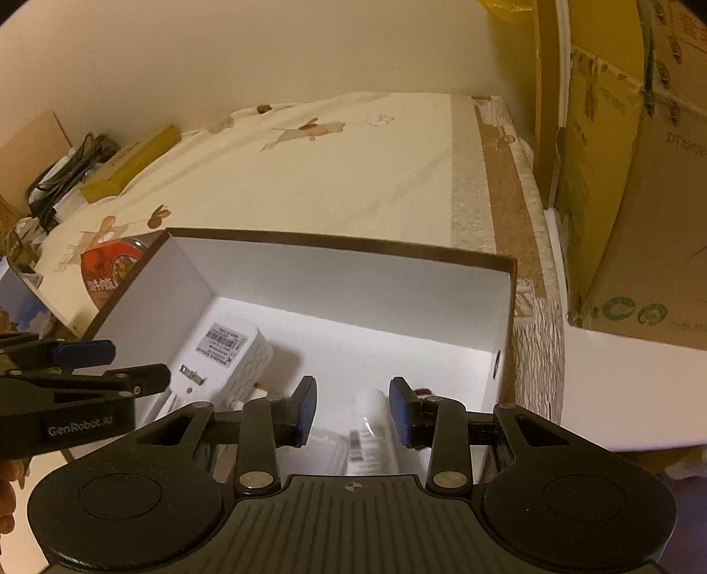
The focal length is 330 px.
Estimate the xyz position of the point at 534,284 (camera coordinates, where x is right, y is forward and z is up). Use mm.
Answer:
(185, 297, 21)

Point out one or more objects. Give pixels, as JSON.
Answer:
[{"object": "clear tube", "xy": [374, 431]}]

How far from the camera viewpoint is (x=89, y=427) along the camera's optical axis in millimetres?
99

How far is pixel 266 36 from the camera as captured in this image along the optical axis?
66.9cm

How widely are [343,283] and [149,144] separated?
1.07 m

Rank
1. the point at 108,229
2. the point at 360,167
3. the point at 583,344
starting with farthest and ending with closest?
the point at 108,229 > the point at 360,167 > the point at 583,344

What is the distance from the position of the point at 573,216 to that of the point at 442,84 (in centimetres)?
56.2

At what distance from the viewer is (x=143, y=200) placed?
69.8 centimetres

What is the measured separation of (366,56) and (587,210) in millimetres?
701

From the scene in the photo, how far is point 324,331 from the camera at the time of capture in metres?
0.33

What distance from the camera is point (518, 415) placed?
0.08m

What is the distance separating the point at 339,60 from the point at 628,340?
0.88 metres

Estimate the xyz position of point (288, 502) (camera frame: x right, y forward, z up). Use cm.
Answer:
(-1.1, 5.1, -3.5)

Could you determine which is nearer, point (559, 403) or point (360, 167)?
point (559, 403)

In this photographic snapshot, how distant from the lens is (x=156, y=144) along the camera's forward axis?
0.90 m

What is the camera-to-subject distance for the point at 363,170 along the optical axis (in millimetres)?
511

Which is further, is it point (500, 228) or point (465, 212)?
point (465, 212)

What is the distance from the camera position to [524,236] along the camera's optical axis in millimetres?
339
